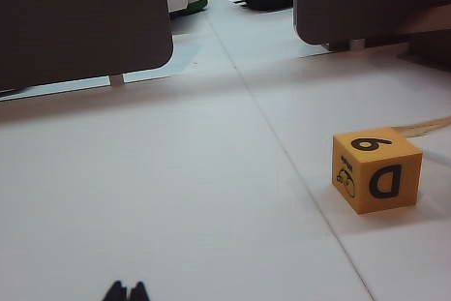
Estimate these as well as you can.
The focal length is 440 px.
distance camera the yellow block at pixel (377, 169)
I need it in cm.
35.5 centimeters.
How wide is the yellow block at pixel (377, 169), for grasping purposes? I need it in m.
0.076 meters.
